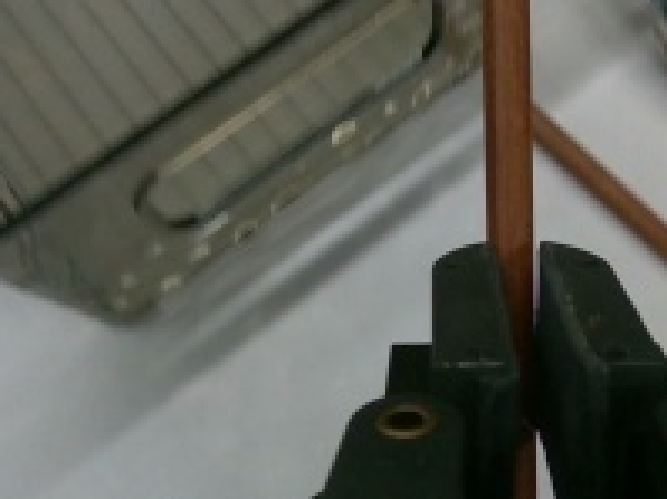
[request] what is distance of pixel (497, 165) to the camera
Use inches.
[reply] 3.6 in
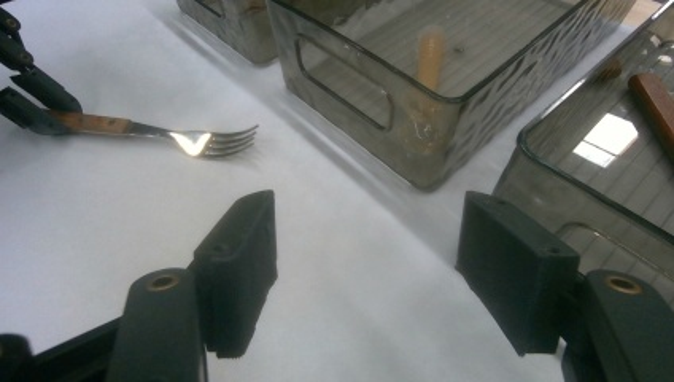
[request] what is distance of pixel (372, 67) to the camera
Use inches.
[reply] 6.9 in
